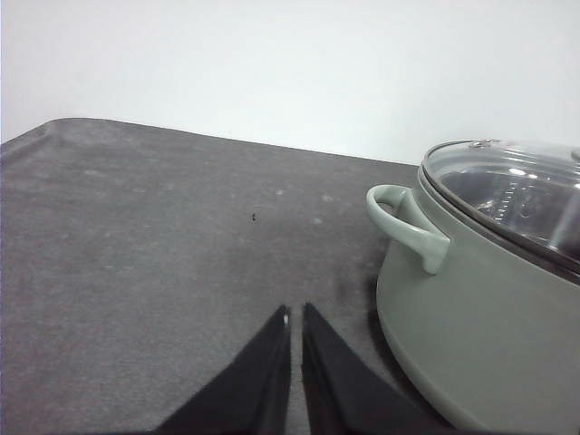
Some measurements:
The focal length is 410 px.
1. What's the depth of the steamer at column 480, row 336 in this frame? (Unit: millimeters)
218 millimeters
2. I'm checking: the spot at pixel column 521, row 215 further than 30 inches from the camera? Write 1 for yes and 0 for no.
0
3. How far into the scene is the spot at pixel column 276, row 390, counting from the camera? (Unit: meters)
0.089 meters
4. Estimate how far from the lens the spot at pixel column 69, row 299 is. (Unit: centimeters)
31.5 centimeters
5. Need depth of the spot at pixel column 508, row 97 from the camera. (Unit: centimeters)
71.3 centimeters
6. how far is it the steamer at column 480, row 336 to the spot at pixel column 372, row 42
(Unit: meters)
0.557 meters
